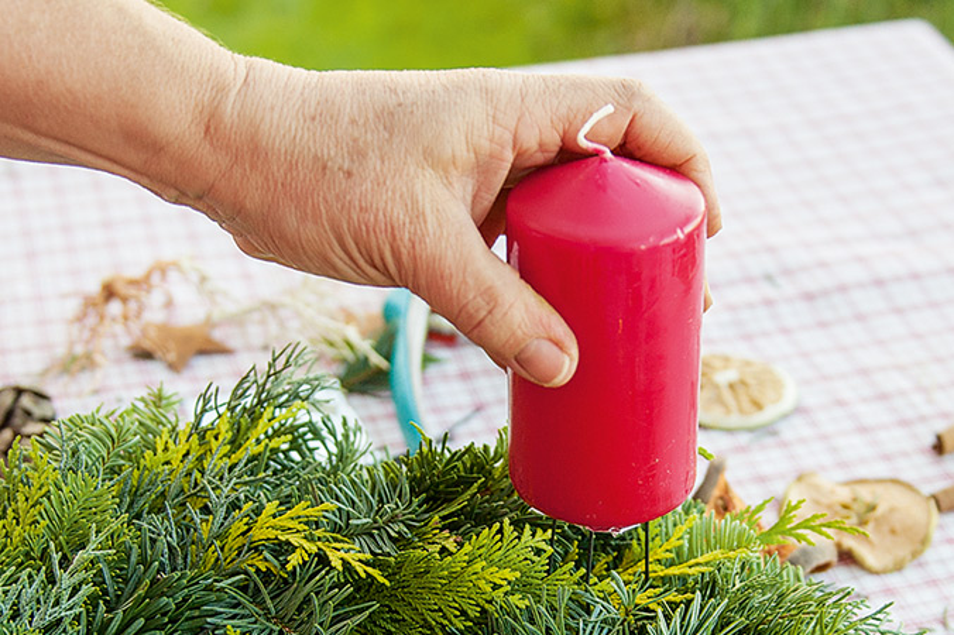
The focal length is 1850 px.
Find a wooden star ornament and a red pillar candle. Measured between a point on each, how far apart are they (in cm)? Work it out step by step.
Wooden star ornament: pixel (177, 343), depth ~ 85.7 cm
Red pillar candle: pixel (620, 335), depth ~ 54.6 cm
Difference in the image plane ~ 18.1 cm
Depth difference = 85.7 - 54.6 = 31.1 cm
Straight-line distance = sqrt(difference in the image plane**2 + depth difference**2) = sqrt(18.1**2 + 31.1**2) = 36.0 cm
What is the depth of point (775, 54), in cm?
109.6
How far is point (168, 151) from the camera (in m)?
0.586
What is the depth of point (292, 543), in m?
0.571
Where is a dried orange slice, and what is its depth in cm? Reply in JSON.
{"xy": [743, 392], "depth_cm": 82.2}
